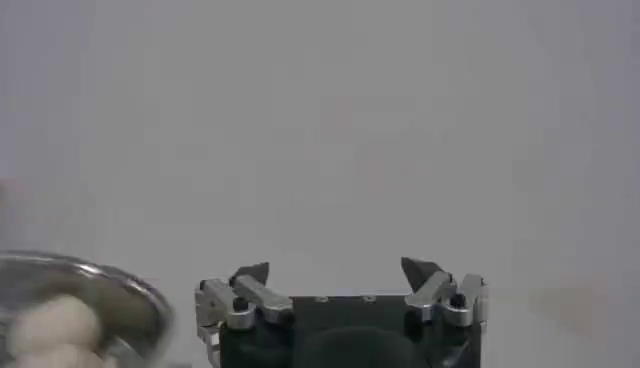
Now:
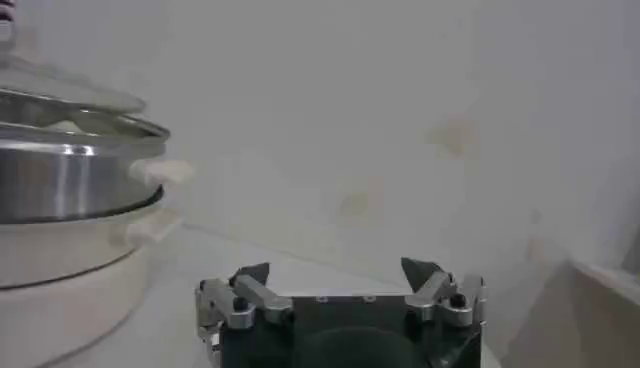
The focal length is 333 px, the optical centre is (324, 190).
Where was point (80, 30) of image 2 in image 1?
[112, 156]
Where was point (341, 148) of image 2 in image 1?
[378, 286]
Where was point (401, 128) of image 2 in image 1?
[453, 263]
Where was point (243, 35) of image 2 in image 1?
[267, 157]
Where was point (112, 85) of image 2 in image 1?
[134, 209]
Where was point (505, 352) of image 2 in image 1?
out of view
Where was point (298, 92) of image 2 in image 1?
[326, 218]
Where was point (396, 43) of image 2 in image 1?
[440, 162]
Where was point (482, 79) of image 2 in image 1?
[557, 202]
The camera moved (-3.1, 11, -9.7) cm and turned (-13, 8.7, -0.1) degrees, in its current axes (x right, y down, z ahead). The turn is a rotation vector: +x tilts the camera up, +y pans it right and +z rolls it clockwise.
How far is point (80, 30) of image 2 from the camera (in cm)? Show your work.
In image 1: (112, 156)
Lens distortion: small
Without the rotation = (112, 156) rotated by (13, -8.7, 0.1) degrees = (18, 66)
Shift in x = 18 - 80 = -62 px
Pixels from centre = 18 - 324 = -306 px
Depth = (focal length × move right - pixels from centre × move ahead) / shift = (333 × (-3.1) - (-306) × (-9.7)) / (-62) = (-1032.3 - 2968.2) / (-62) = -4000.5 / (-62) = 64.5 cm
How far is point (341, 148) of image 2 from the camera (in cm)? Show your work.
In image 1: (378, 286)
Lens distortion: small
Without the rotation = (378, 286) rotated by (13, -8.7, 0.1) degrees = (326, 207)
Shift in y = 207 - 148 = 59 px
Pixels from centre = 207 - 190 = 17 px
Depth = (focal length × move down - pixels from centre × move ahead) / shift = (333 × 11 - 17 × (-9.7)) / 59 = (3663 - (-164.9)) / 59 = 3827.9 / 59 = 64.9 cm
